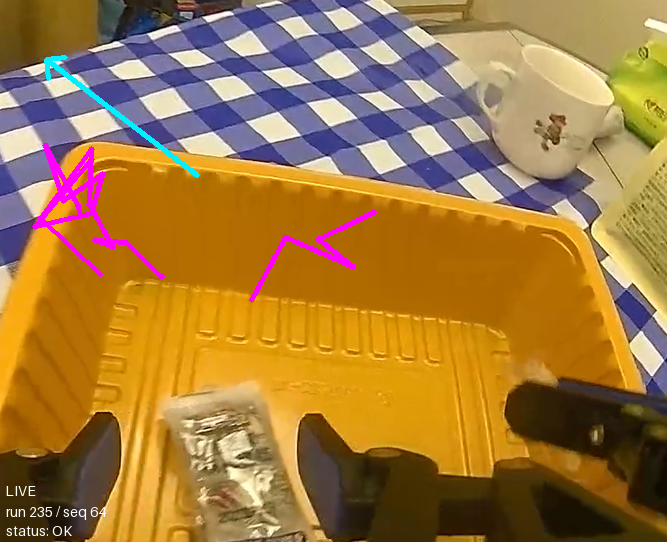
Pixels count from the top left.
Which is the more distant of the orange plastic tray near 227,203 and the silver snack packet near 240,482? orange plastic tray
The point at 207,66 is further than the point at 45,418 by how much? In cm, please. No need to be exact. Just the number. 26
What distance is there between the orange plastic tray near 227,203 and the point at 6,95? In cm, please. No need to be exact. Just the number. 22
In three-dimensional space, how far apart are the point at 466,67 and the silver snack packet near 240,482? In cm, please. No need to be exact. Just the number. 45
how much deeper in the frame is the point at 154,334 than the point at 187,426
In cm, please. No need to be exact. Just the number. 5
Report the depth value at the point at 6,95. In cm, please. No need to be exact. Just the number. 38
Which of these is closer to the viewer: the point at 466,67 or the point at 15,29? point at 466,67
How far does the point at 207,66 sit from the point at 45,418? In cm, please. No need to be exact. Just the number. 34
